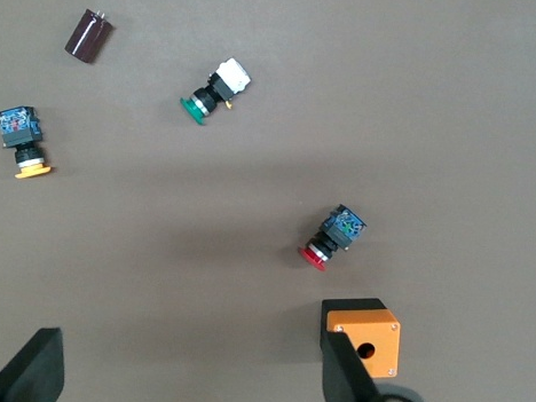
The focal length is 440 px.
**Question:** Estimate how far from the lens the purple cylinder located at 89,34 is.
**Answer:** The depth is 47.6 cm.

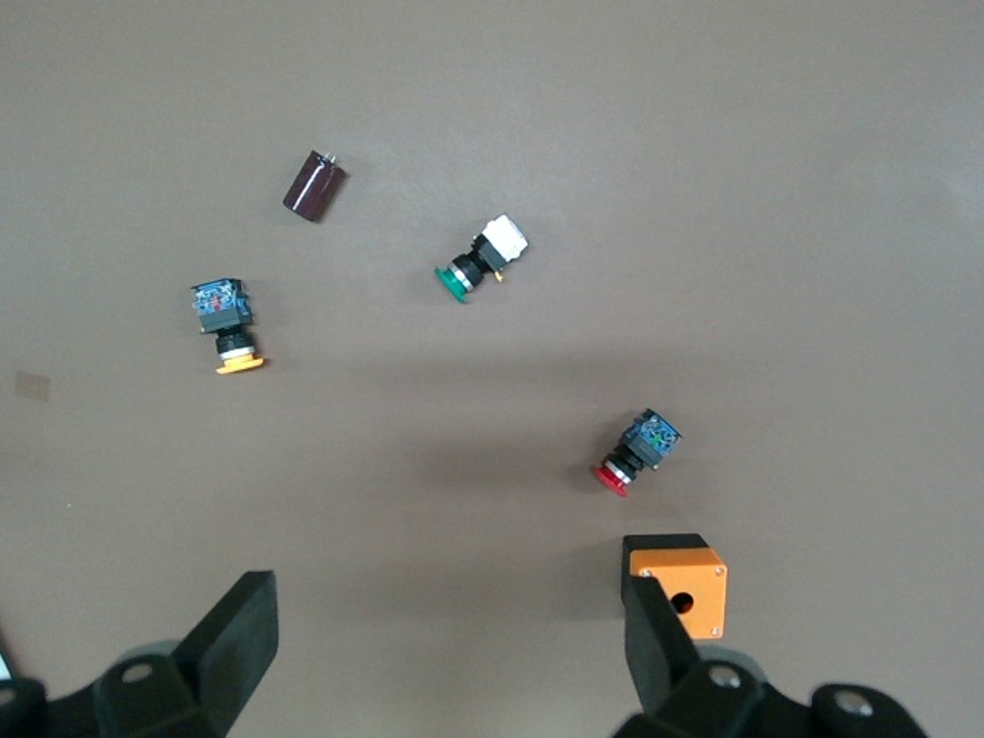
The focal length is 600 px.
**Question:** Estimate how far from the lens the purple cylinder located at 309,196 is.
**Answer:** The depth is 48.7 cm.

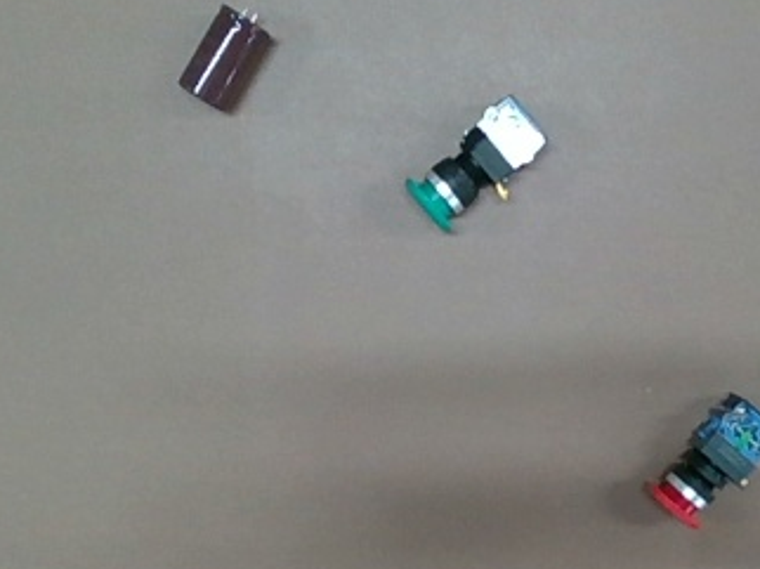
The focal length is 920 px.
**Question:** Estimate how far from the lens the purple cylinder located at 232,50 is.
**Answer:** The depth is 49.8 cm.

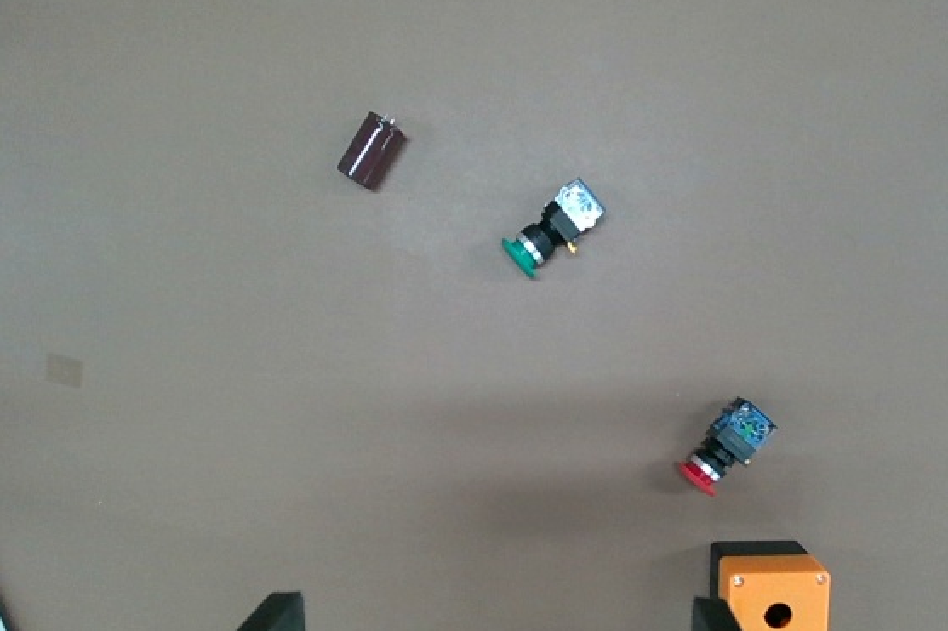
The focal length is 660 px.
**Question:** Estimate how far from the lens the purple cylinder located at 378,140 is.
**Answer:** The depth is 49.4 cm.

